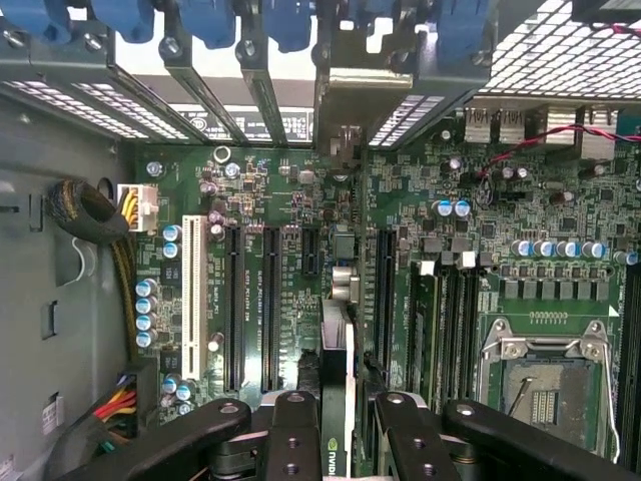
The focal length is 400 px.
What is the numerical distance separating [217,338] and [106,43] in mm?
153

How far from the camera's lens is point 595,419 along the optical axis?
0.224 m

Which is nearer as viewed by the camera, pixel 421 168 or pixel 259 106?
pixel 259 106

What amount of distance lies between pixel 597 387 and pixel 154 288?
0.255 meters

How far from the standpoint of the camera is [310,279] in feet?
0.711

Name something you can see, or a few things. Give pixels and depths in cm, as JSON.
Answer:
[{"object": "gpu", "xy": [337, 401], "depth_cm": 12.7}, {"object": "motherboard", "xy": [300, 251], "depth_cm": 21.6}]

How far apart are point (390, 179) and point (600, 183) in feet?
0.389

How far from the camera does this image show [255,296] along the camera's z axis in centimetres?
21.6

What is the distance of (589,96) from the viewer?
0.576ft

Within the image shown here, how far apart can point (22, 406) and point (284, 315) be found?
4.66 inches

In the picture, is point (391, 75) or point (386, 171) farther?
point (386, 171)

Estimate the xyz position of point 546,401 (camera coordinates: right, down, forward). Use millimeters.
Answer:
(129, 89, 223)

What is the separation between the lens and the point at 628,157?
21.8 centimetres

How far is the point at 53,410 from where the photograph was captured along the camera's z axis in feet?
0.521

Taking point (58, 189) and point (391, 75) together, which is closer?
point (391, 75)

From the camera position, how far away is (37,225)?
148 mm

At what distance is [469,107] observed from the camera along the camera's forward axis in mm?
196

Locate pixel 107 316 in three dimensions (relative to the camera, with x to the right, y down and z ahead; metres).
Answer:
(-0.107, 0.036, 0.197)
